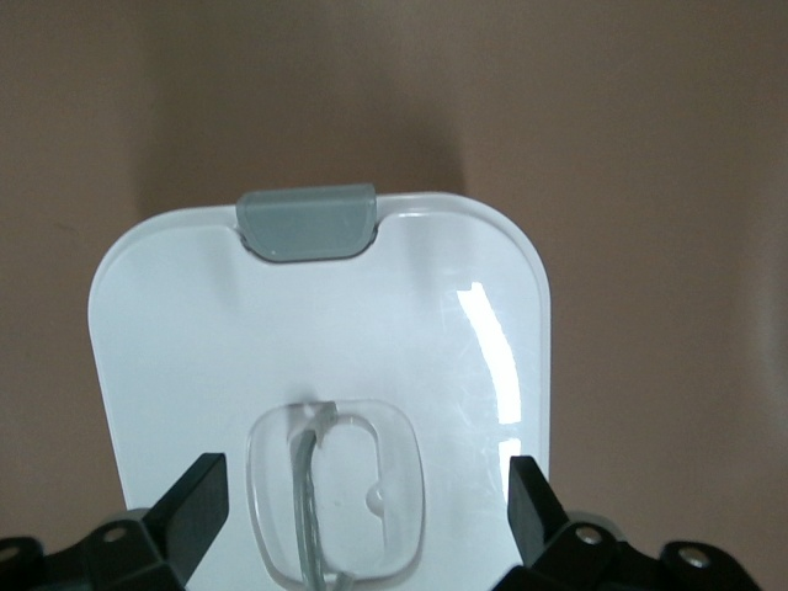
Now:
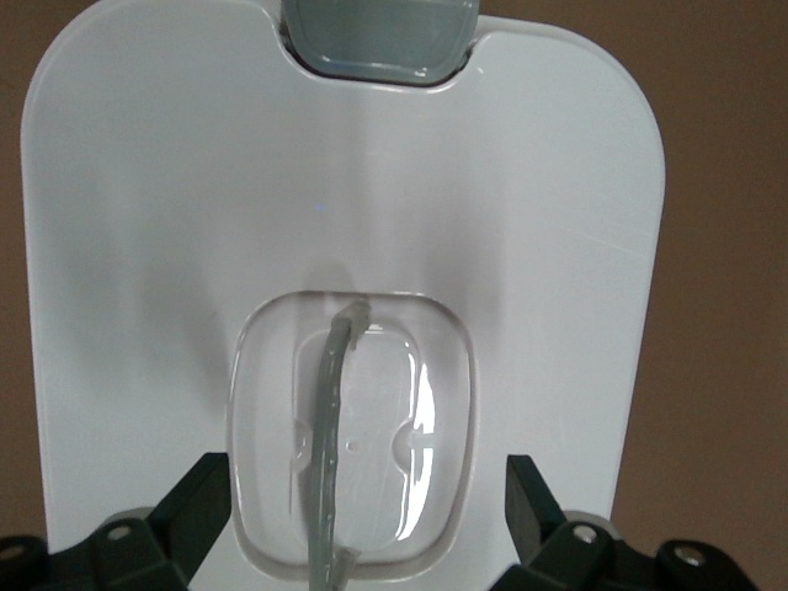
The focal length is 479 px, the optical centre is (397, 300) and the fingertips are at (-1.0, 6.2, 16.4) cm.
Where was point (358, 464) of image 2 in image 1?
[343, 514]
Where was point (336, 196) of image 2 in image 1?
[299, 339]
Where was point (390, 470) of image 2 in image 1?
[368, 517]
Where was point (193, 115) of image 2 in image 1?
[193, 301]
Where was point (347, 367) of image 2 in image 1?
[324, 449]
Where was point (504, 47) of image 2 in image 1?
[401, 221]
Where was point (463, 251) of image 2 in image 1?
[396, 365]
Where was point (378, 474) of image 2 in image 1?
[359, 520]
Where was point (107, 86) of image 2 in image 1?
[136, 291]
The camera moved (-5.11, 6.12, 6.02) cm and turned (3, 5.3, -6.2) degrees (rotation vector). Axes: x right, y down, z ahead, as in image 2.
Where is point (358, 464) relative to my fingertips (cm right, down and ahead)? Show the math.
In image 1: (343, 514)
Lens distortion: small
Without the rotation = (343, 514) rotated by (-3, -5.3, 6.2) degrees = (270, 539)
Disparity in x = 270 - 358 = -88 px
Pixels from centre = 270 - 397 = -127 px
Depth = (focal length * move right - pixels from centre * move ahead) / disparity = (479 * (-5.11) - (-127) * 6.02) / (-88) = (-2447.69 - (-764.54)) / (-88) = -1683.15 / (-88) = 19.1 cm
Right of the camera = (x - centre x) * depth / focal length = (358 - 397) * 19.1 / 479 = -1.6 cm
Down from the camera = (y - centre y) * depth / focal length = (464 - 300) * 19.1 / 479 = 6.5 cm
Offset = (right, down, depth) - fingertips = (-1.6, 6.5, 19.1) - (-1.0, 6.2, 16.4) = (-0.6, 0.3, 2.7) cm
Would the fingertips close on that exact spot? no
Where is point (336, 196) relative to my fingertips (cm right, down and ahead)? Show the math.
In image 1: (299, 339)
Lens distortion: small
Without the rotation = (299, 339) rotated by (-3, -5.3, 6.2) degrees = (246, 352)
Disparity in y = 352 - 196 = 156 px
Pixels from centre = 352 - 300 = 52 px
Depth = (focal length * move down - pixels from centre * move ahead) / disparity = (479 * 6.12 - 52 * 6.02) / 156 = (2931.48 - 313.04) / 156 = 2618.44 / 156 = 16.8 cm
Right of the camera = (x - centre x) * depth / focal length = (336 - 397) * 16.8 / 479 = -2.1 cm
Down from the camera = (y - centre y) * depth / focal length = (196 - 300) * 16.8 / 479 = -3.6 cm
Offset = (right, down, depth) - fingertips = (-2.1, -3.6, 16.8) - (-1.0, 6.2, 16.4) = (-1.1, -9.8, 0.4) cm
Would the fingertips close on that exact spot? no
